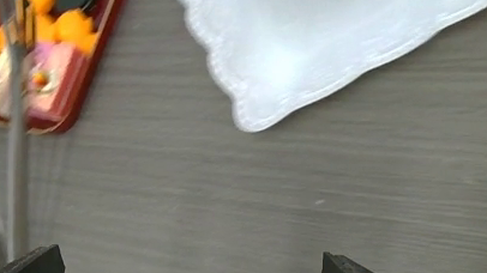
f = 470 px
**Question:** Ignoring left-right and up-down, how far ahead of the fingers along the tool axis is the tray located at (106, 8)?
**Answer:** Approx. 36 centimeters

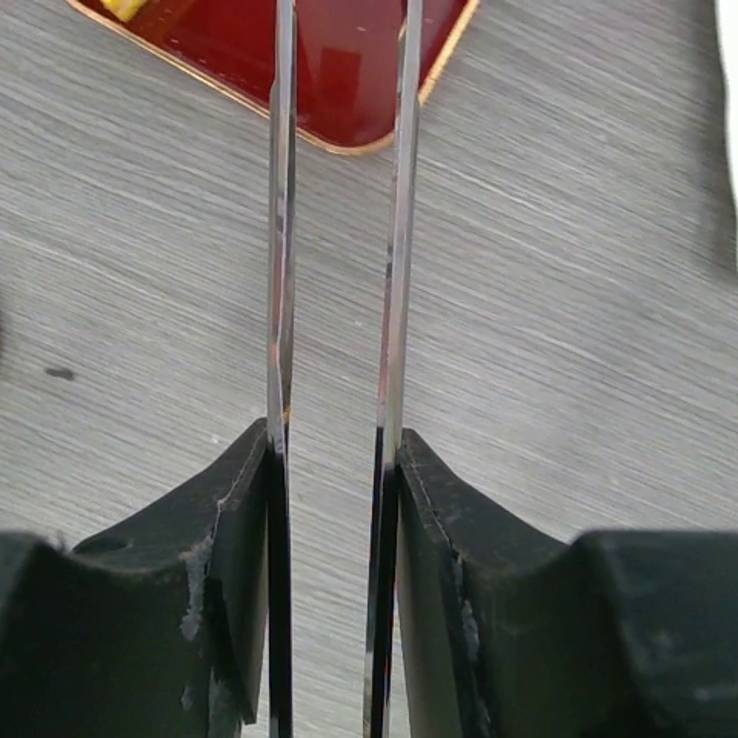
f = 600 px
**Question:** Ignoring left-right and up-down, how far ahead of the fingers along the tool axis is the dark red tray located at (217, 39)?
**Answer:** Approx. 19 centimeters

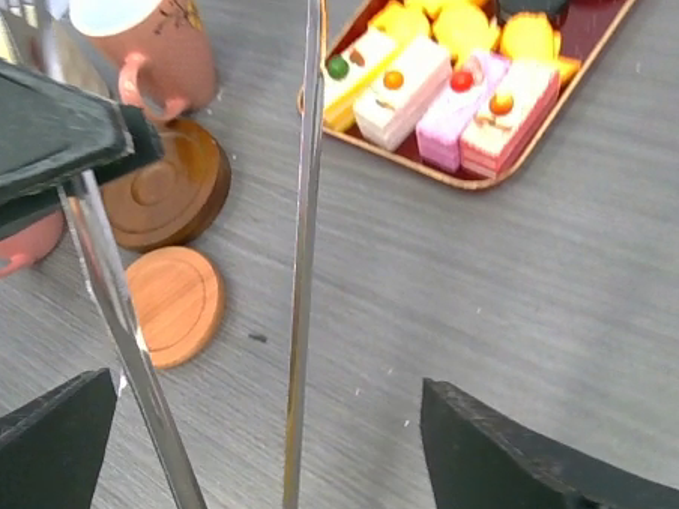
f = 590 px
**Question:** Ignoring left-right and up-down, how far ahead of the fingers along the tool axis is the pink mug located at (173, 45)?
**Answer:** Approx. 33 centimeters

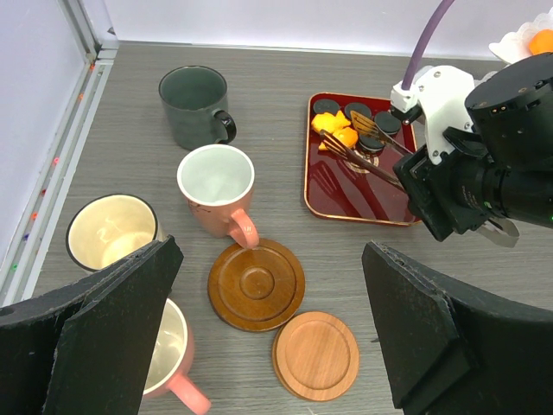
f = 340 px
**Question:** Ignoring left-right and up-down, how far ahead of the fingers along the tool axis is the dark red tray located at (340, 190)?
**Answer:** Approx. 25 centimeters

